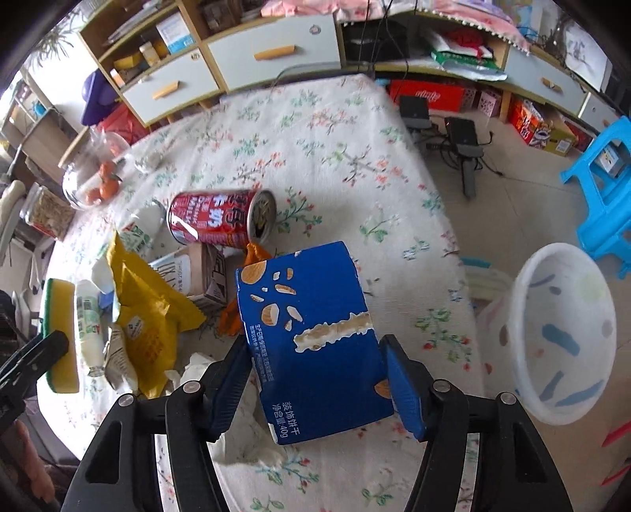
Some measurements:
Q: Estimate how far from the lens the point at x=310, y=410 is.
A: about 3.9 inches
Q: Estimate how far from the lens the point at x=341, y=133 is.
A: about 9.2 inches
Q: Estimate how far from the lens the point at x=316, y=154 is.
A: about 8.9 inches
Q: Estimate how far from the lens the point at x=199, y=332 is.
A: about 7.2 inches
Q: Estimate how far from the lens the point at x=436, y=248 is.
A: about 6.8 inches
Q: Estimate how far from the lens the point at x=462, y=208 is.
A: about 20.8 inches
Q: Please tell me the depth of the point at x=209, y=424 as seen from the camera.
A: about 2.4 inches
